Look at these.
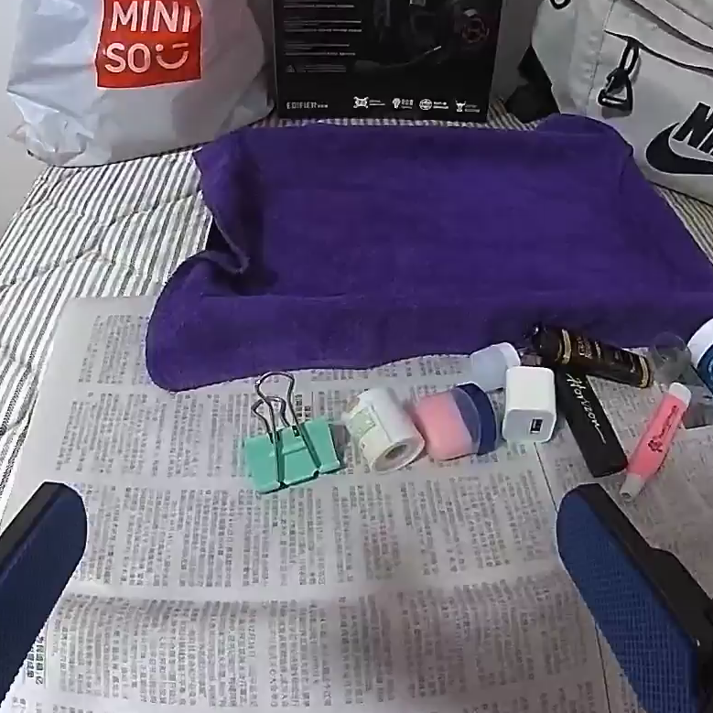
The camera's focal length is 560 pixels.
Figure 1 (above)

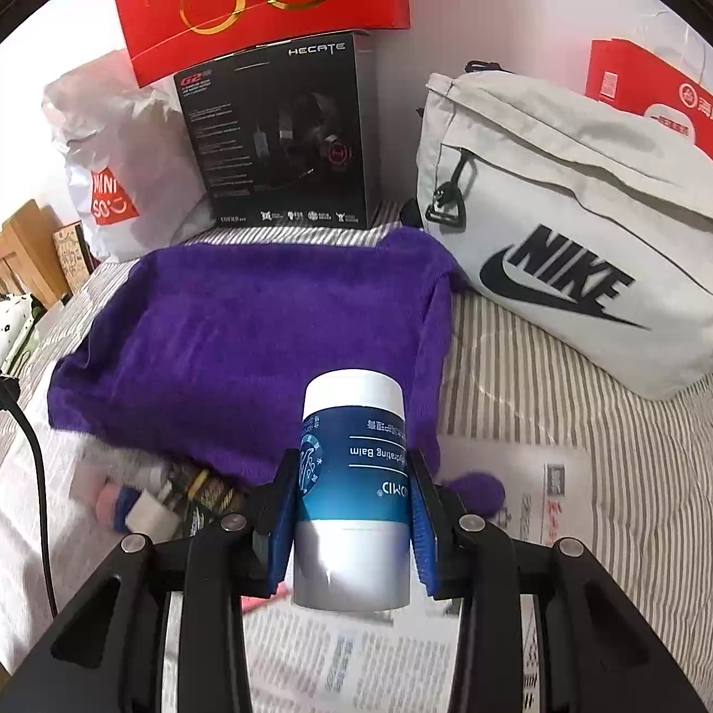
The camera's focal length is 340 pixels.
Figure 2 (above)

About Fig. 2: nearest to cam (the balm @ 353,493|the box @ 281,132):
The balm
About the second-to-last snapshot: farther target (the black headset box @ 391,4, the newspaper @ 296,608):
The black headset box
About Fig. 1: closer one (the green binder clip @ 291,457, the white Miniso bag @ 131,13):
The green binder clip
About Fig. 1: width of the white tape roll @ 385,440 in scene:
0.029 m
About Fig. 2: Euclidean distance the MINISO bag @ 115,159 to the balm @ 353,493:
0.403 m
